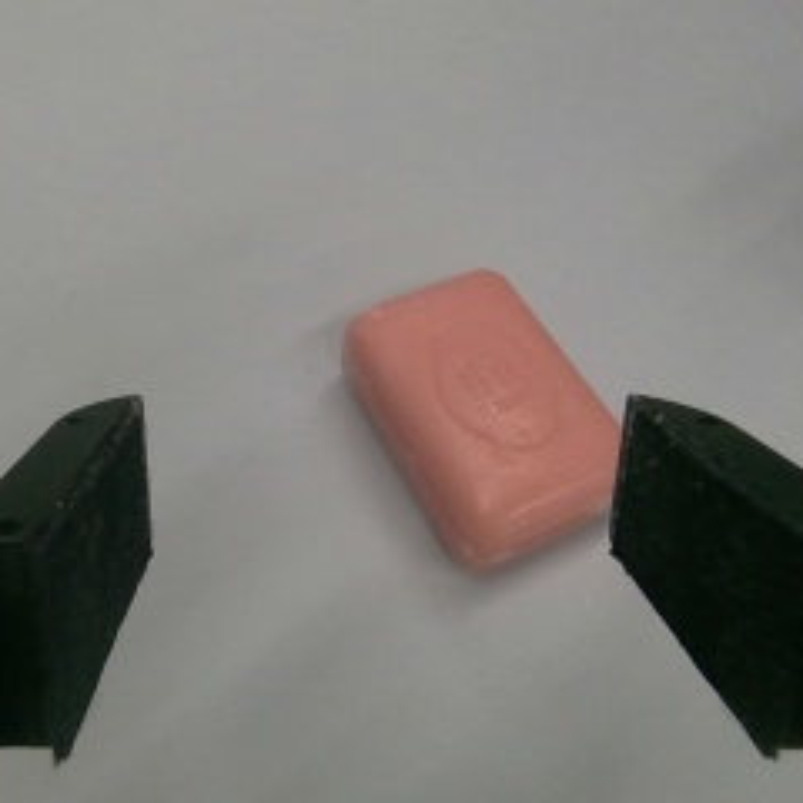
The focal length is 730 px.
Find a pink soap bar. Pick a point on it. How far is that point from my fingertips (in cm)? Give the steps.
Where the fingertips would meet: pixel (370, 443), depth: about 11.2 cm
Pink soap bar: pixel (493, 423), depth: about 18.6 cm
Forward = object depth - fingertip depth = 18.6 - 11.2 = 7.4 cm
Right of the fingertips: about 3.9 cm
Down from the fingertips: about -0.1 cm
Straight-line distance = sqrt(forward^2 + right^2 + down^2) = sqrt(7.4^2 + 3.9^2 + (-0.1)^2) = 8.4 cm
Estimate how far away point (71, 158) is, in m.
0.270
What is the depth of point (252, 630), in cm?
18.3
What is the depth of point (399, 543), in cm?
19.6
